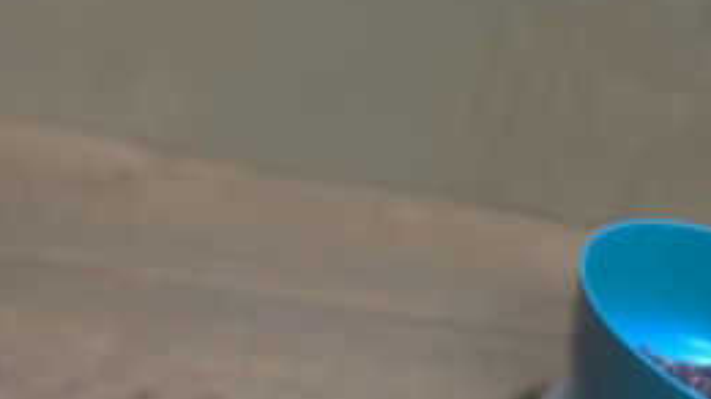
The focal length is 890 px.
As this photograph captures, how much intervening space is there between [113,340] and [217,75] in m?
0.232

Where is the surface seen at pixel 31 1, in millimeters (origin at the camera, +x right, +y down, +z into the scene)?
(-208, -129, 585)

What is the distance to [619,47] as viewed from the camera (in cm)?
61.8

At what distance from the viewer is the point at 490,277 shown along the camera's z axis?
0.571 metres

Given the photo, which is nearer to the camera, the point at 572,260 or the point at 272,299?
the point at 272,299

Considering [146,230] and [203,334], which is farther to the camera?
[146,230]

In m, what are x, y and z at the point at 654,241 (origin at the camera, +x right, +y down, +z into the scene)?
(0.151, 0.021, 0.439)

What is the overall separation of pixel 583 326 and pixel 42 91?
411 millimetres

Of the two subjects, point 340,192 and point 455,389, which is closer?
point 455,389

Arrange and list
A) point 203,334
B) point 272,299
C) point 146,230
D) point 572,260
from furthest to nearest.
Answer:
point 572,260 > point 146,230 > point 272,299 > point 203,334

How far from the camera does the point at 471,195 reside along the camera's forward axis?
0.667m

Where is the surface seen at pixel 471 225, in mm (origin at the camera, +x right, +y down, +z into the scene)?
(83, 18, 630)

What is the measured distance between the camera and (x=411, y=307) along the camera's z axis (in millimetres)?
519

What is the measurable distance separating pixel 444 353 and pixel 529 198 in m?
0.219

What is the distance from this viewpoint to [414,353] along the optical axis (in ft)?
1.577

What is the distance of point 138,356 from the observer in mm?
431

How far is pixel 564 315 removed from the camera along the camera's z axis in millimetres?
549

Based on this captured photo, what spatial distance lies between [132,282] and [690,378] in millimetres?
288

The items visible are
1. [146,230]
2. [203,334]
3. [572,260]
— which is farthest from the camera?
[572,260]

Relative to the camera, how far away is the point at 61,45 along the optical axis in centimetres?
59.9

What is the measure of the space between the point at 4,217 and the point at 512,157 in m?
0.344

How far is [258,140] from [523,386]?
0.267 m

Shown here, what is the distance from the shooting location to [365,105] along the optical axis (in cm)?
62.9
